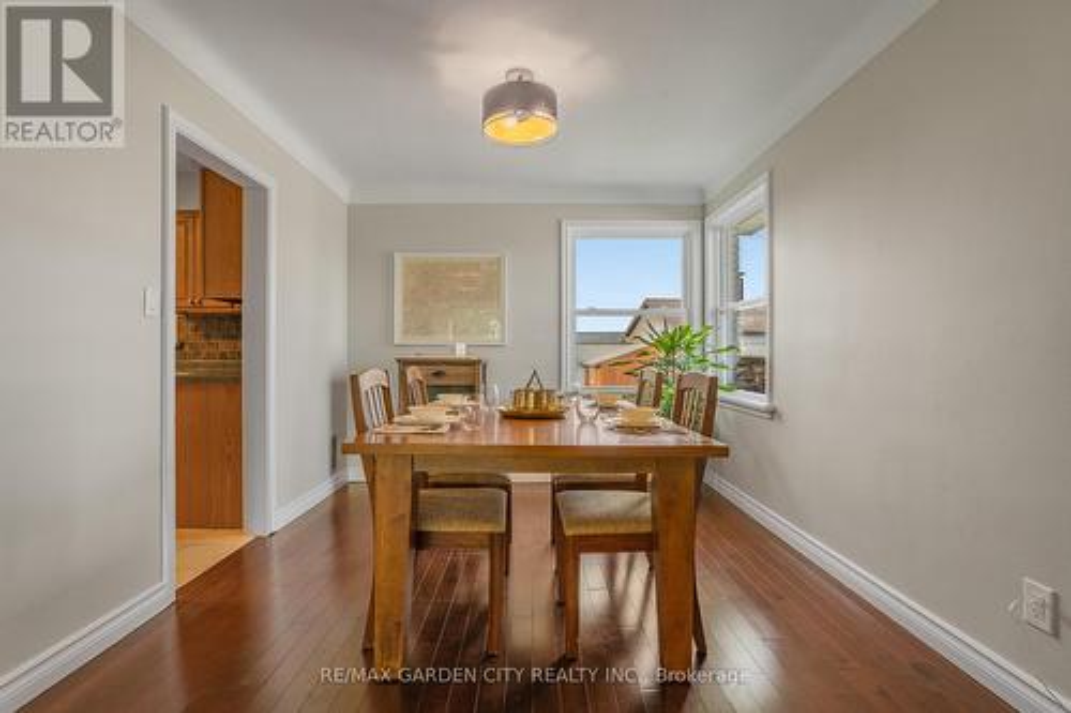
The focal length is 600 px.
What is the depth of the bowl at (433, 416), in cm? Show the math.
Opposite edges: (409, 416), (452, 416)
Actual size ≈ 15.6 cm
Apparent size = 452 - 409 = 43 px
Depth = focal length · actual size / apparent size = 600 · 15.6 / 43 = 217.7 cm
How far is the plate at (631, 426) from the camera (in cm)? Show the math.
Opposite edges: (606, 426), (664, 426)
Actual size ≈ 20.0 cm
Apparent size = 664 - 606 = 58 px
Depth = focal length · actual size / apparent size = 600 · 20.0 / 58 = 206.9 cm
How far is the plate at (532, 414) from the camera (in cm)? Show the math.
Opposite edges: (500, 414), (565, 415)
Actual size ≈ 26.0 cm
Apparent size = √((565 - 500)² + (415 - 414)²) = 65 px
Depth = focal length · actual size / apparent size = 600 · 26.0 / 65 = 240.0 cm
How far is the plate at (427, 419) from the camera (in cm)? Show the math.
Opposite edges: (394, 417), (460, 420)
Actual size ≈ 22.9 cm
Apparent size = √((460 - 394)² + (420 - 417)²) = 66 px
Depth = focal length · actual size / apparent size = 600 · 22.9 / 66 = 208.2 cm
